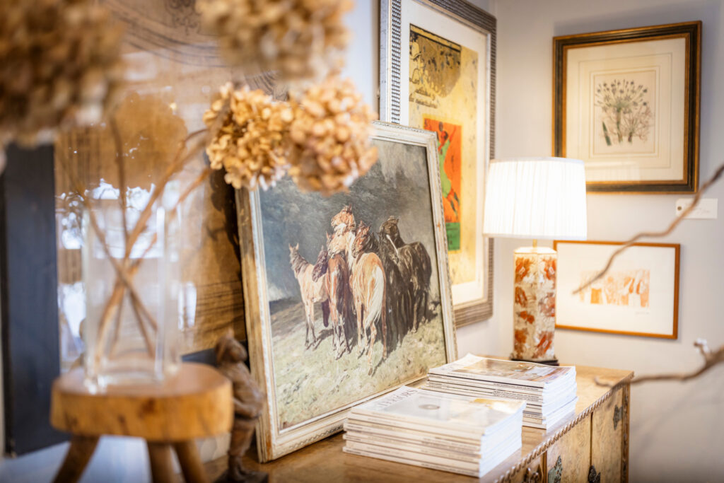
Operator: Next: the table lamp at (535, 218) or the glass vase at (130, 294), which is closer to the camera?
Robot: The glass vase
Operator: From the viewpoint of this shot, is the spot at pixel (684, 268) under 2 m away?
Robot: No
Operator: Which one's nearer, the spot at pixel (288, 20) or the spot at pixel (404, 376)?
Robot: The spot at pixel (288, 20)
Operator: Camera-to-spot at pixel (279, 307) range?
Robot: 1.91 m
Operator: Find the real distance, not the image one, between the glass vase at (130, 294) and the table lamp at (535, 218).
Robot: 1.26 m
